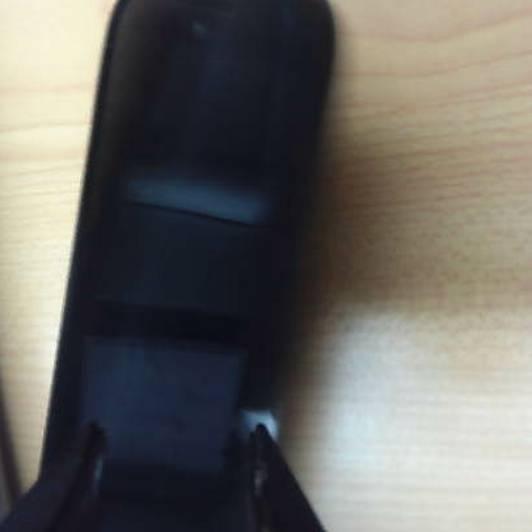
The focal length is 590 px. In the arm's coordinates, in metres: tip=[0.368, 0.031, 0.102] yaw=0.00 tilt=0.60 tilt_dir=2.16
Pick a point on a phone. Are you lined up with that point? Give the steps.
Phone: at (203, 167)
Where the gripper would land if lowered straight down: (255, 378)
Gap right in the image: about -0.013 m
Gap up in the image: about 0.046 m
Image right, in the arm's axes = (cos(yaw), sin(yaw)) = (cos(0.00), sin(0.00)) = (1.000, 0.000)
Image up, in the arm's axes = (-sin(yaw), cos(yaw)) = (0.000, 1.000)
Move = gap right * image right + gap up * image up = -0.013 * (1.000, 0.000) + 0.046 * (0.000, 1.000) = (-0.013, 0.046) m
Goal = tip + move = (0.368, 0.031) + (-0.013, 0.046) = (0.355, 0.077) m
Distance to move = sqrt((-0.013)^2 + 0.046^2) = 0.048 m
Lined up (within 0.02 m)? 0.048 >= 0.02, so no
